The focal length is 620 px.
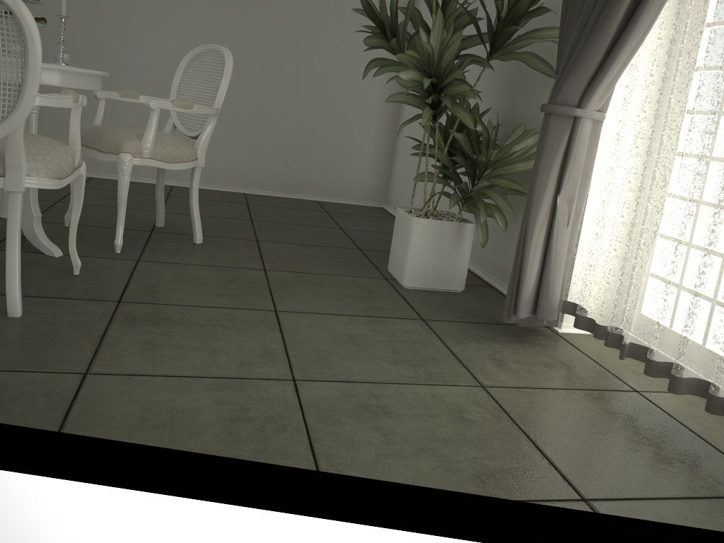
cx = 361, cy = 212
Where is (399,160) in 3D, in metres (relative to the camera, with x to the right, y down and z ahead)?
(0.32, -0.45, 5.32)

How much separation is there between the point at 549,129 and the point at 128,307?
67.0 inches

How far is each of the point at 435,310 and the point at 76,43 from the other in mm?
3681

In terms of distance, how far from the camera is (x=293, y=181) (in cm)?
538

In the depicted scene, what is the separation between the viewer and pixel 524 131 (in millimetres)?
2898

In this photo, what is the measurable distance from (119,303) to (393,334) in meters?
1.03

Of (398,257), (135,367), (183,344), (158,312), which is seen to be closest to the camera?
(135,367)

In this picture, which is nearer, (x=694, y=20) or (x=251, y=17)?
(x=694, y=20)

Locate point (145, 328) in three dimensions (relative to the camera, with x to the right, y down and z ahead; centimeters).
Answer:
(-73, 39, 211)

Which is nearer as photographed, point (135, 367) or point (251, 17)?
point (135, 367)

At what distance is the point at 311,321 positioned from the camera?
2403mm

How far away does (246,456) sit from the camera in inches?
57.0

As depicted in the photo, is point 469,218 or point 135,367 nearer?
point 135,367

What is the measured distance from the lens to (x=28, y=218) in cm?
275

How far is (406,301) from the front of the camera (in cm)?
284

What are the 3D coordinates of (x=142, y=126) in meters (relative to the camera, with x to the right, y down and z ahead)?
(-1.77, -0.69, 5.02)

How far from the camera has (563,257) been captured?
96.0 inches

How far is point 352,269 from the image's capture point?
3.28 metres

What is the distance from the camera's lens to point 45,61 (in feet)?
15.7

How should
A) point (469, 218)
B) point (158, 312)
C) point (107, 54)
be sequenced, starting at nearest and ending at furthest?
point (158, 312), point (469, 218), point (107, 54)

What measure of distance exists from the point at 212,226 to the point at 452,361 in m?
2.08

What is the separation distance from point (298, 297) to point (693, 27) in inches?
70.6

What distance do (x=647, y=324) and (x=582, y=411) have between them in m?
0.43
